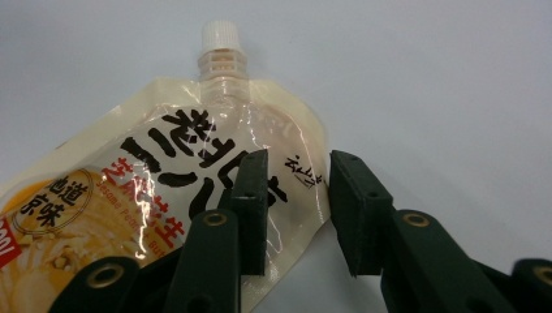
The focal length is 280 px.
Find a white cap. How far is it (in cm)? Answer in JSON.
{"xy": [221, 38], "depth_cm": 12.8}
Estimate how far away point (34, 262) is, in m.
0.083
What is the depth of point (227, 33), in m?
0.132
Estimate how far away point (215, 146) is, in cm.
11.1
